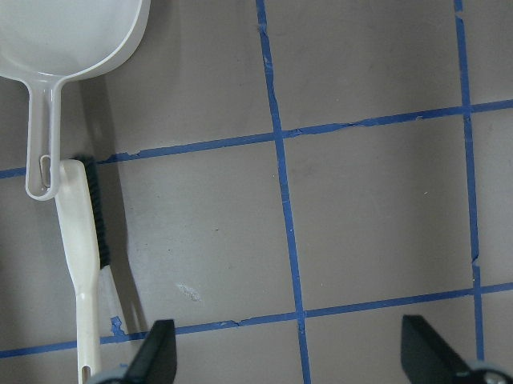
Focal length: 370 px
Seen from the wrist camera, the handle near (43, 143) is offset from the fingertips by 0.242 metres left.
The forward offset of the handle near (43, 143) from the gripper's fingertips along the tool axis is 0.248 metres.
